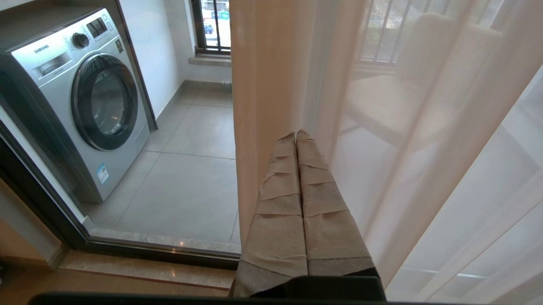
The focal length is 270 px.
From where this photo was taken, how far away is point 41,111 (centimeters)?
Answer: Roughly 105.9 centimeters from the viewpoint.
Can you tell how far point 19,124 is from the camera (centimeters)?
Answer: It's about 100.8 centimeters away.
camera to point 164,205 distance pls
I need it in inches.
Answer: Around 57.9 inches.
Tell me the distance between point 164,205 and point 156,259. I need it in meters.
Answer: About 0.330 meters, straight-line.
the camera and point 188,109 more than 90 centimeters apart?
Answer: yep
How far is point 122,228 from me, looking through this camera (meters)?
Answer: Maybe 1.379 meters.
